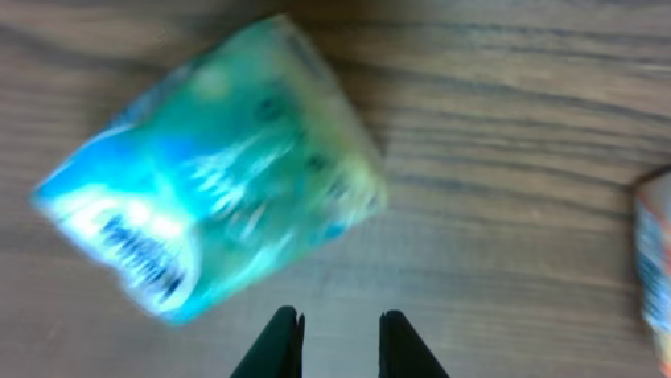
### How far does the camera sit from the spot at pixel 49,257? Roughly is fine.
15 cm

### Depth of the spot at pixel 622,377 from the viewer? Roughly is fine.
16 cm

### Tell me the distance between the spot at pixel 622,377 and the spot at pixel 551,138. Roughly is fine.
11 cm

### In terms of distance to the camera, which is greater: the spot at pixel 229,102 or the spot at pixel 551,138?
The spot at pixel 551,138

